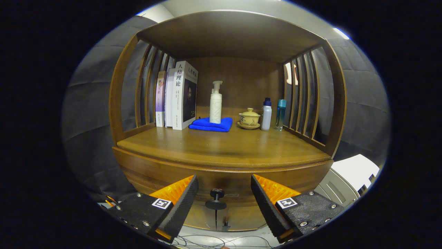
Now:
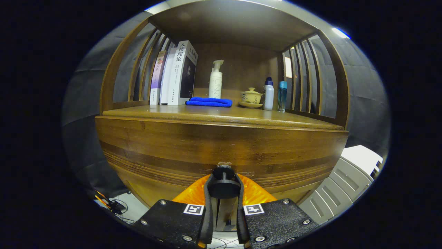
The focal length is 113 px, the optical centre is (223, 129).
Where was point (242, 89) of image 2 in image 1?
[242, 106]
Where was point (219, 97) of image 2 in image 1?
[219, 119]
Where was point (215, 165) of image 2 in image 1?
[210, 190]
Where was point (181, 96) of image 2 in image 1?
[184, 120]
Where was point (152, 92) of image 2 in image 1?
[157, 115]
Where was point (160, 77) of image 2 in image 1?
[162, 100]
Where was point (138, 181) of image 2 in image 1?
hidden
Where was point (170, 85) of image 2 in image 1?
[173, 111]
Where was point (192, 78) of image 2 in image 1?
[193, 98]
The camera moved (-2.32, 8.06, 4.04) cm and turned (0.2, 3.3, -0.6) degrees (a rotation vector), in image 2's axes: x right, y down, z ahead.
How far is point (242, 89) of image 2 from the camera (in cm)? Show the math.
Same point in image 1: (242, 106)
Lens distortion: too large to triangulate
Depth: about 45.8 cm
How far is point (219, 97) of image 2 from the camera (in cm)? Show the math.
Same point in image 1: (219, 119)
Lens distortion: too large to triangulate
Depth: about 37.3 cm
